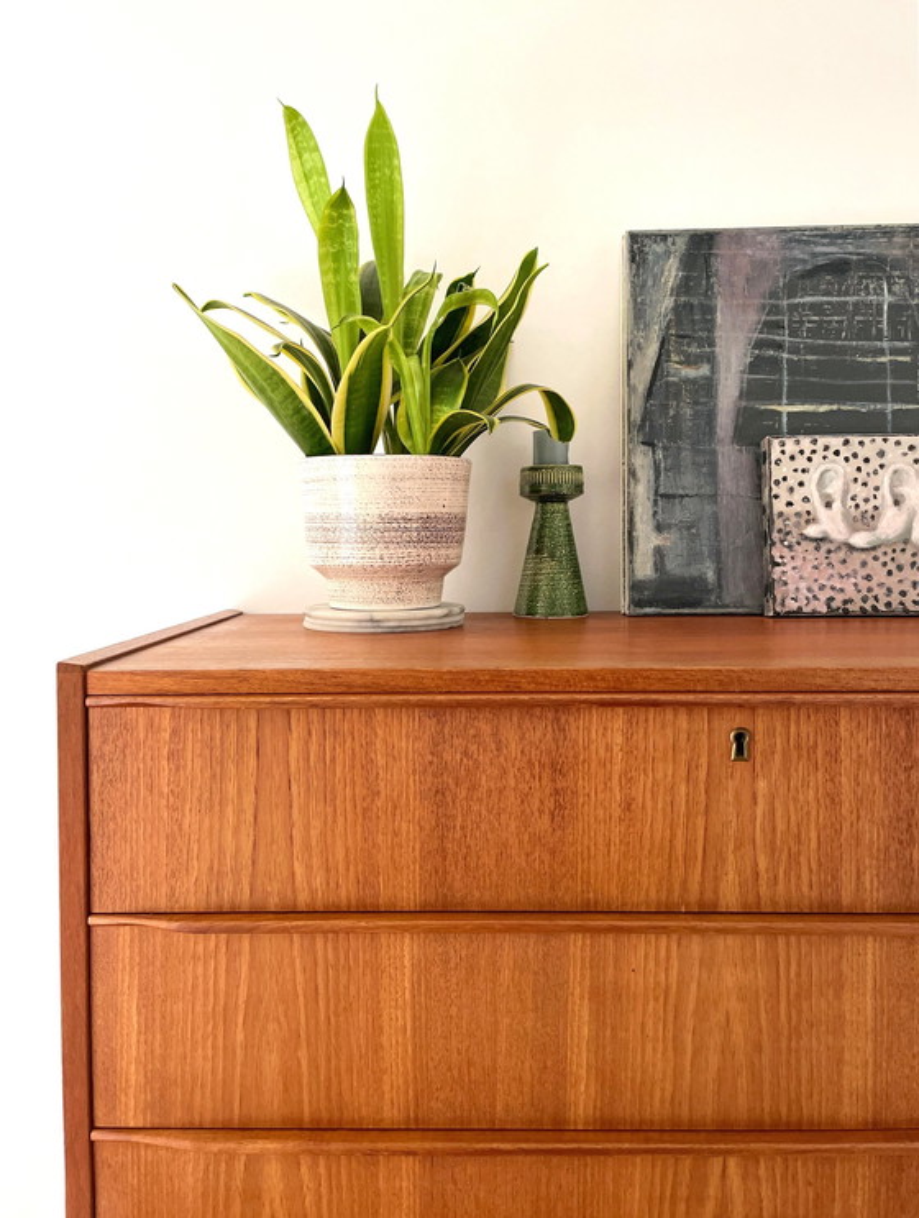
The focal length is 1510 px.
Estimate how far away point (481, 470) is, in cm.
158.2
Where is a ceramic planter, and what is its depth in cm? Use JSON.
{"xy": [384, 539], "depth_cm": 135.8}
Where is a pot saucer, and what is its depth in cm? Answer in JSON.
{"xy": [384, 619], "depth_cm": 136.9}
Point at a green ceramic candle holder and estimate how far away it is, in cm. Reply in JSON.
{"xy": [552, 542], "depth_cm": 149.4}
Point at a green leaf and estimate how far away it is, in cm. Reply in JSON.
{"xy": [384, 206], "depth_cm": 139.5}
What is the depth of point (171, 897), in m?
1.20
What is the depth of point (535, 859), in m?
1.19
